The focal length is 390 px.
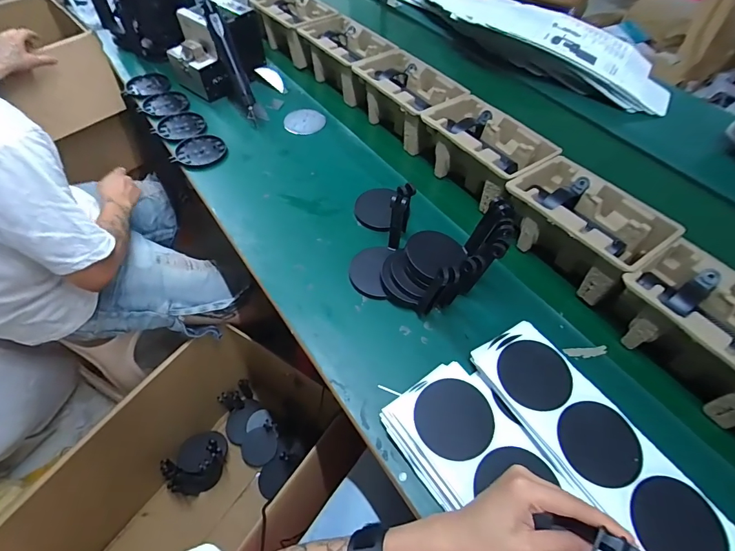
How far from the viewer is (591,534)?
0.950 feet

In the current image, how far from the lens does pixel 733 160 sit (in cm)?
84.5

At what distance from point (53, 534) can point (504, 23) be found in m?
1.704

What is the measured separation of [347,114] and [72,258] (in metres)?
0.652

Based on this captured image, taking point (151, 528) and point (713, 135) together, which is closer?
point (713, 135)

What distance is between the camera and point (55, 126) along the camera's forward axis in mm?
1004

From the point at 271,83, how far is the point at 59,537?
112.9 centimetres

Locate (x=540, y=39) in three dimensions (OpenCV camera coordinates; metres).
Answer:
(0.456, -0.624, 1.041)

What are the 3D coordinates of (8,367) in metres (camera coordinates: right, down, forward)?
(-0.805, 0.207, 0.886)

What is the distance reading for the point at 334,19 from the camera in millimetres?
1006

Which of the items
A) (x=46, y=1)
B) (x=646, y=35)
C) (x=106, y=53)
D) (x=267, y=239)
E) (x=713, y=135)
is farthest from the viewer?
(x=646, y=35)

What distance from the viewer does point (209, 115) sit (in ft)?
2.939

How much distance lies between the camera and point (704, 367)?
49.2 centimetres

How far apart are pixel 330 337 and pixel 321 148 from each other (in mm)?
443

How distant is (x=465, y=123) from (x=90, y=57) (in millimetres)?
978

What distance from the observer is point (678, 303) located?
1.792ft

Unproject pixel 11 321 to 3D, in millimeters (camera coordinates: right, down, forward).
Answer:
(-671, 87, 743)

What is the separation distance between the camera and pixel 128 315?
83.5 centimetres

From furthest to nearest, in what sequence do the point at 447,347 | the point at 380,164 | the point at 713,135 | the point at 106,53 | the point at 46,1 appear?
1. the point at 46,1
2. the point at 106,53
3. the point at 713,135
4. the point at 380,164
5. the point at 447,347

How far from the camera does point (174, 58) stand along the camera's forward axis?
914mm

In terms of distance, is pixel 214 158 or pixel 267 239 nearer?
pixel 267 239

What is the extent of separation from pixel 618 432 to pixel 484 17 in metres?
1.232

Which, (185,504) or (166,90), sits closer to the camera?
(166,90)
